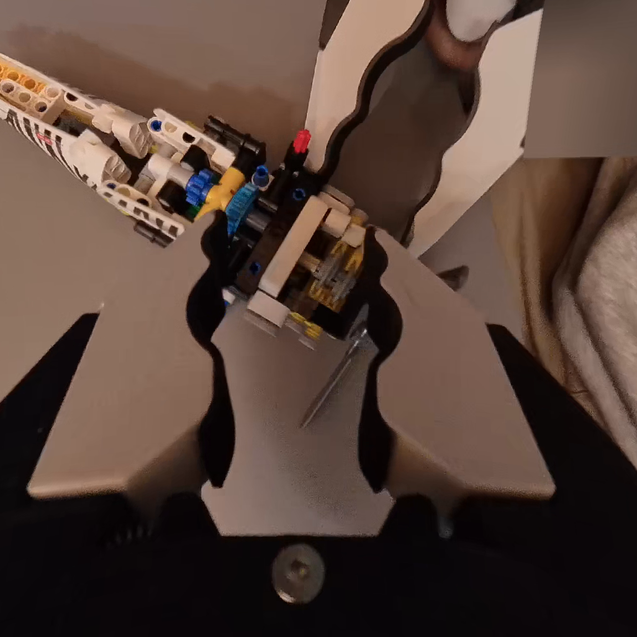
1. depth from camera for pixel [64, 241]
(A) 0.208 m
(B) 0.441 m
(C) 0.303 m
A
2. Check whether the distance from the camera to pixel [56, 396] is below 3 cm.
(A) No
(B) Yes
A
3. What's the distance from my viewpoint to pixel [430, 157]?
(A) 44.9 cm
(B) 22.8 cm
B
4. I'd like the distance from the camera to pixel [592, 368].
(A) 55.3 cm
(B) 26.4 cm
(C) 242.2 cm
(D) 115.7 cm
B
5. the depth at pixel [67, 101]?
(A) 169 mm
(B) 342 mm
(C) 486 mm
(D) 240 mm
A
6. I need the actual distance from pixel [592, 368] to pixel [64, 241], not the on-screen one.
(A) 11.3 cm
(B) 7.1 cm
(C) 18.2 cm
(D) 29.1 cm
D
